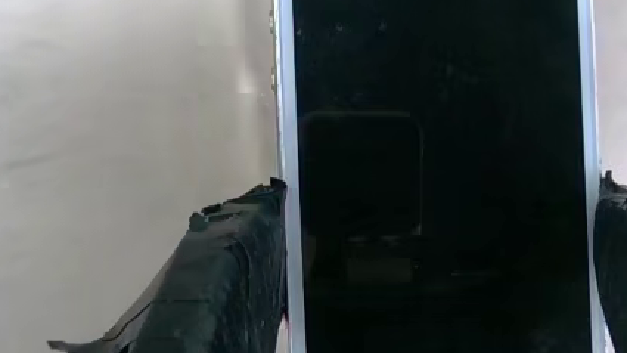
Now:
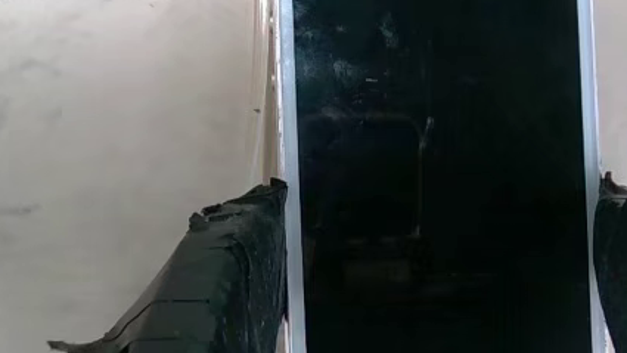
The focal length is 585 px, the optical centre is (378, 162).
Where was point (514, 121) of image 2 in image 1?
moved
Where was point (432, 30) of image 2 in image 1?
moved
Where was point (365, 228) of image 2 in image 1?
moved
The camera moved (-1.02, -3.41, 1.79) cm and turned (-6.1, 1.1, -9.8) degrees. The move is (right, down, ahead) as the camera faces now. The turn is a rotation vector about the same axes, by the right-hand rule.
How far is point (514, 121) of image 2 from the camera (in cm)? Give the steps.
In image 1: it moved, so can't triangulate
Depth ≈ 9.6 cm
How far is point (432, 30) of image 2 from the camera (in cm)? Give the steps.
In image 1: it moved, so can't triangulate
Depth ≈ 9.7 cm
